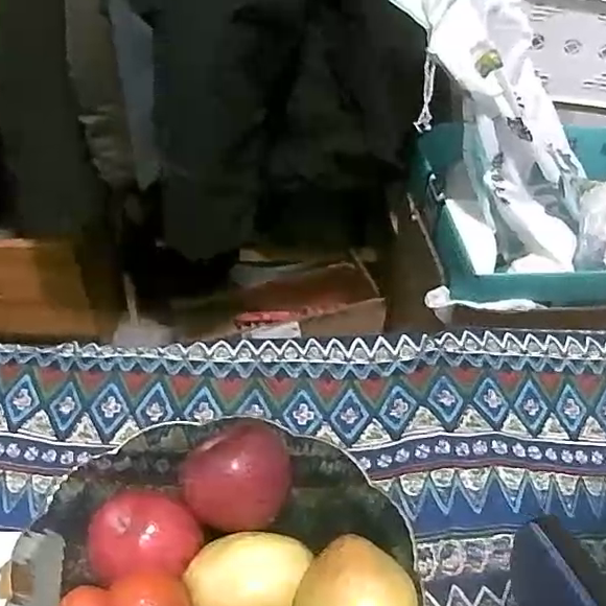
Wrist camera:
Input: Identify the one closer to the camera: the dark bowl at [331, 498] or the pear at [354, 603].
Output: the pear
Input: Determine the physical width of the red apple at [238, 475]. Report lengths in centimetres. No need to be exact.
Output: 7 centimetres
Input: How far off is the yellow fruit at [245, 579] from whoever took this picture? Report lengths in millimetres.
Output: 331 millimetres
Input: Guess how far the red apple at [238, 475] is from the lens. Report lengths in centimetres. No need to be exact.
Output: 36 centimetres
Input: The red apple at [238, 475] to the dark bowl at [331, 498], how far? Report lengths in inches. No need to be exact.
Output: 3 inches
